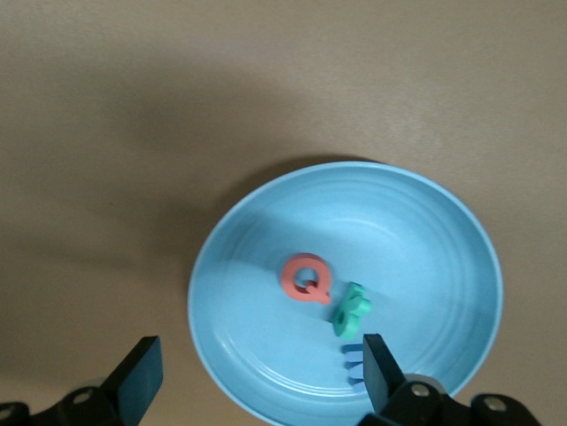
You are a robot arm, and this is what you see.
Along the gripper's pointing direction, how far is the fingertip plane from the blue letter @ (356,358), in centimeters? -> In the pointing direction, the distance still to close between the jaws and the blue letter @ (356,358) is 7.2 centimeters.
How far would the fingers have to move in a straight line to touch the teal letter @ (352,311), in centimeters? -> The separation between the fingertips and the teal letter @ (352,311) measures 7.6 centimeters.
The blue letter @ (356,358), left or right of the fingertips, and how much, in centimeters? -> The left/right displacement of the blue letter @ (356,358) relative to the tool tip is 6.2 centimeters to the right.
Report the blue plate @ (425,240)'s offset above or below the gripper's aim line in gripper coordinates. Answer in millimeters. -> The gripper's vertical error to the blue plate @ (425,240), expressed in its own frame, is 36 millimeters up.
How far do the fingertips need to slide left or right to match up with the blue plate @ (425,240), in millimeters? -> The lateral offset of the blue plate @ (425,240) from the gripper fingertips is 102 millimeters to the right.
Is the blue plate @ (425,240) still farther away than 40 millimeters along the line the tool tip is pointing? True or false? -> True
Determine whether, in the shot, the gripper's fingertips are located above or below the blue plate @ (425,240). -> In the shot, the gripper's fingertips are below the blue plate @ (425,240).
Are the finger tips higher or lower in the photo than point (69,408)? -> In the photo, the finger tips appear higher than point (69,408).
